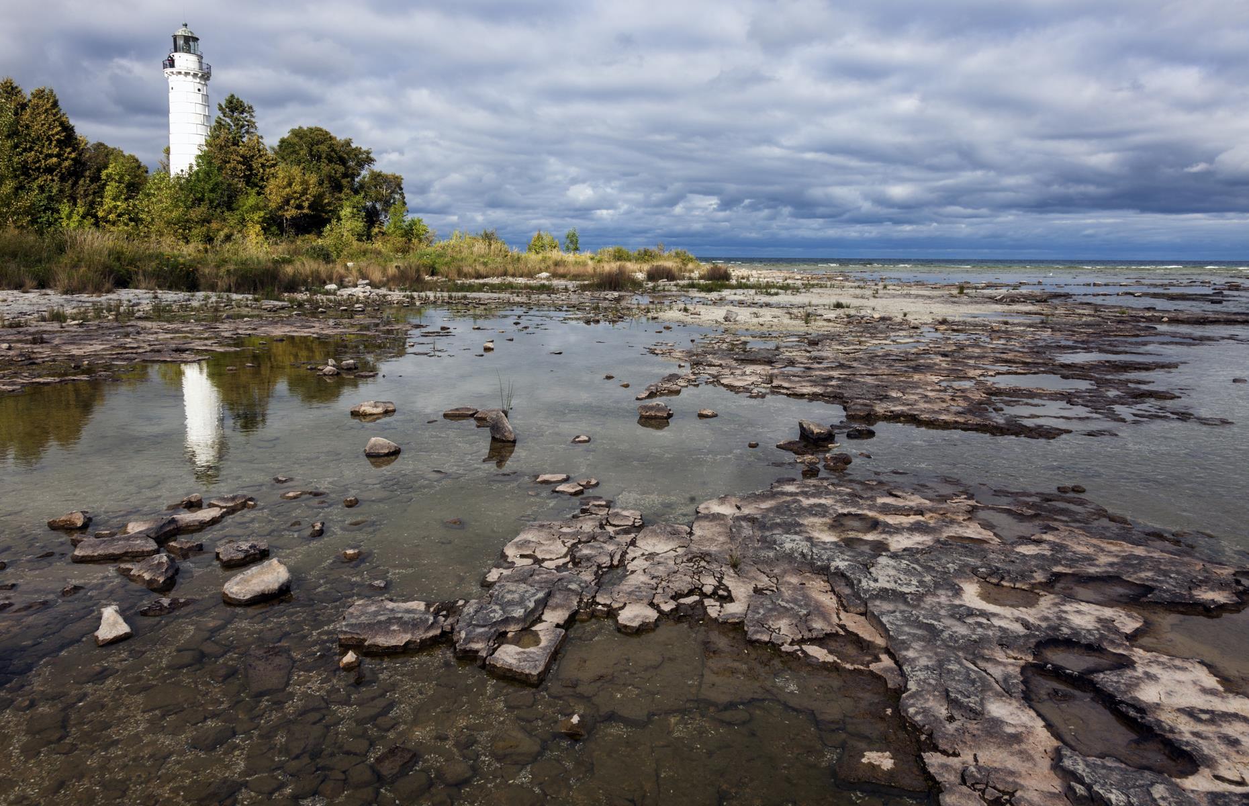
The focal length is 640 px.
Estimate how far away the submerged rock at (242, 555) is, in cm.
389.7
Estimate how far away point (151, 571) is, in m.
3.662
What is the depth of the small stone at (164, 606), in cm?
338.7
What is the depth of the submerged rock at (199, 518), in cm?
433.6
